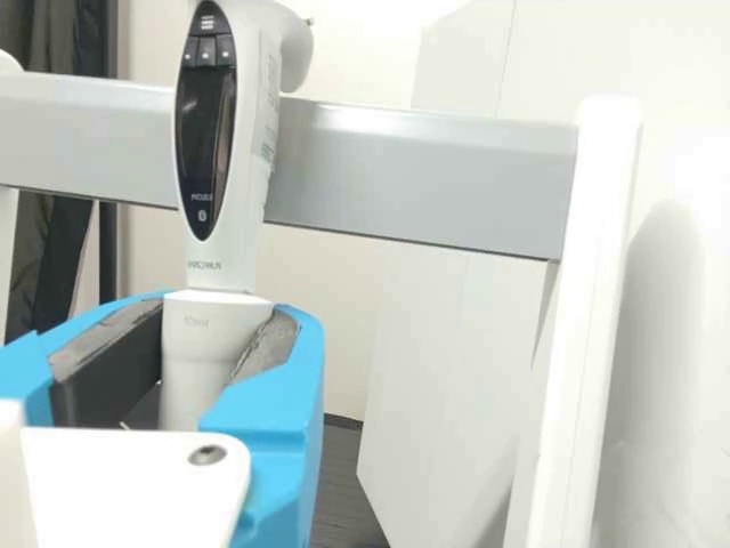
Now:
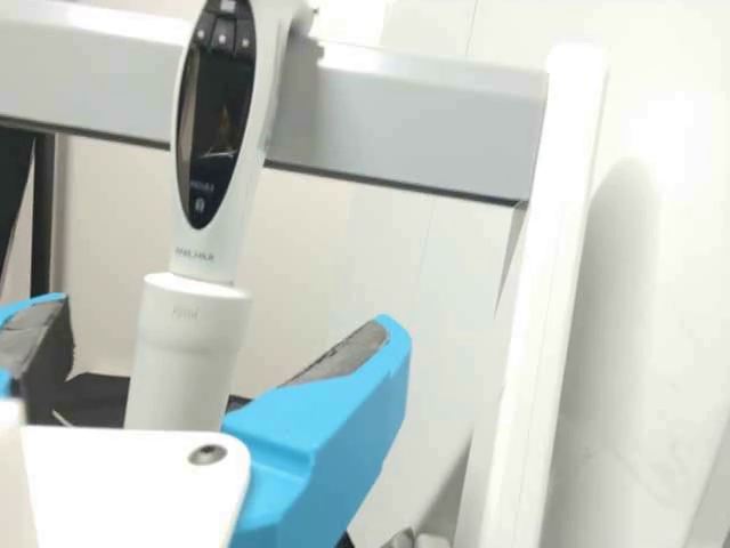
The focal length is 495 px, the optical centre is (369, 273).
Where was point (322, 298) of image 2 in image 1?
[367, 312]
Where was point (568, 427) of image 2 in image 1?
[617, 483]
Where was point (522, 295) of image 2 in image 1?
[557, 360]
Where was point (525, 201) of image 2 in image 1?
[557, 259]
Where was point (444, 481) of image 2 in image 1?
[489, 526]
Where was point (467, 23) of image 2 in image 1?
[497, 52]
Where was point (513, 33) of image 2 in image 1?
[545, 64]
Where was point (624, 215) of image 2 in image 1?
[669, 262]
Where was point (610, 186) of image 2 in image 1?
[653, 230]
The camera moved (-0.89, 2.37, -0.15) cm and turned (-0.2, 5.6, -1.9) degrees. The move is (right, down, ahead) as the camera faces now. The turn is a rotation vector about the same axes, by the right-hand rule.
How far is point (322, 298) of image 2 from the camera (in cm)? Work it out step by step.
Match in image 1: (367, 312)
Lens distortion: small
With the camera's turn undone = (367, 312) rotated by (0.2, -5.6, 1.9) degrees = (317, 310)
Parallax in y = 310 - 298 = 12 px
Pixels from centre = 310 - 273 = 37 px
Depth = (focal length * move down - pixels from centre * move ahead) / parallax = (495 * 2.37 - 37 * (-0.15)) / 12 = (1173.15 - (-5.55)) / 12 = 1178.7 / 12 = 98.2 cm
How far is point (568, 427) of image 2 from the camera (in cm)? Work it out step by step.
Match in image 1: (617, 483)
Lens distortion: small
With the camera's turn undone = (617, 483) rotated by (0.2, -5.6, 1.9) degrees = (552, 479)
Parallax in y = 479 - 427 = 52 px
Pixels from centre = 479 - 273 = 206 px
Depth = (focal length * move down - pixels from centre * move ahead) / parallax = (495 * 2.37 - 206 * (-0.15)) / 52 = (1173.15 - (-30.9)) / 52 = 1204.05 / 52 = 23.2 cm
